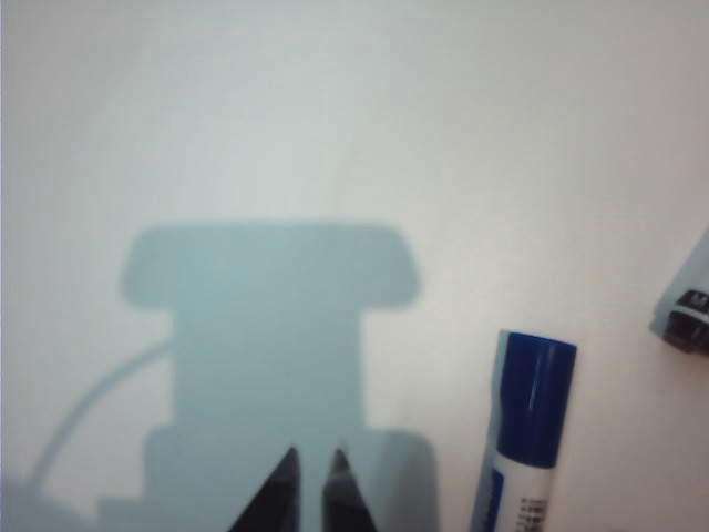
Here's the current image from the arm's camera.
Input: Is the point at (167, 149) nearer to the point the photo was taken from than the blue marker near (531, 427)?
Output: Nope.
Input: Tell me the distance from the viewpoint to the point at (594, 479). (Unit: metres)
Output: Close to 0.136 m.
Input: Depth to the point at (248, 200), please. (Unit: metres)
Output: Close to 0.149 m.
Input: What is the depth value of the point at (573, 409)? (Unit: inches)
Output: Estimated at 5.4 in.
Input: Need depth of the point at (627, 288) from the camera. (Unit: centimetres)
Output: The camera is 13.8 cm from the point at (627, 288).
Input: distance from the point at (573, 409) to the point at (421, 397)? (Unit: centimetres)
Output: Close to 4.1 cm.
